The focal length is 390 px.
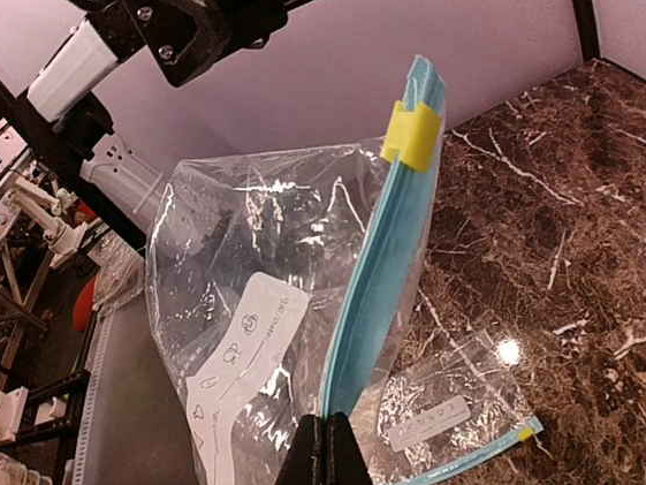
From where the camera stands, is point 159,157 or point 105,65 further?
point 159,157

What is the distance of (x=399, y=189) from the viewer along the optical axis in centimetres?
8.6

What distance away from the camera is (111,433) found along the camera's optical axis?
0.568 meters

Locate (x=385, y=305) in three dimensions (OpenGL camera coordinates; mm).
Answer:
(15, -15, -93)

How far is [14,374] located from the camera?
2229 mm

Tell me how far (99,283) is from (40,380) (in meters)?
2.330

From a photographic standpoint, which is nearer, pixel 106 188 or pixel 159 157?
pixel 106 188

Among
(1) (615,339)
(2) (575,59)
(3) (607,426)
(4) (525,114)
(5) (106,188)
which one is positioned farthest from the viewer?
(2) (575,59)

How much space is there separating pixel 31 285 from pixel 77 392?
3296mm

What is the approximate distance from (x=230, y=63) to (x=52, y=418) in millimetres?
804

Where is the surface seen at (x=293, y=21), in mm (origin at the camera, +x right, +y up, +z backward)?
(-47, 345, -549)

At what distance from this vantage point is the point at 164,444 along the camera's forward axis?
50.5 centimetres

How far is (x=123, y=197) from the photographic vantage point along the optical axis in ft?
1.499

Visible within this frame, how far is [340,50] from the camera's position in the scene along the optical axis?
0.590 m

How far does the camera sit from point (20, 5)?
430 mm

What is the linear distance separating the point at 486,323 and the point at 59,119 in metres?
0.550

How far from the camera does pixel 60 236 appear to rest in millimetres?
1137

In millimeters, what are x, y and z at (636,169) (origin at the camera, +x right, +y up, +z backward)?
(422, 94, -409)

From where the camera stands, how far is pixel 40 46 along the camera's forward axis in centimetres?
48.5

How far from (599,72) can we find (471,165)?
1.100 feet

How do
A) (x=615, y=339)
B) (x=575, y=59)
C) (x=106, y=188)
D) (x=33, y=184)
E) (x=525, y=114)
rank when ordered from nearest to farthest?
(x=615, y=339) < (x=106, y=188) < (x=525, y=114) < (x=575, y=59) < (x=33, y=184)

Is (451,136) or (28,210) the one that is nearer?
(451,136)

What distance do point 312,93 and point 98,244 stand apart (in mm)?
784
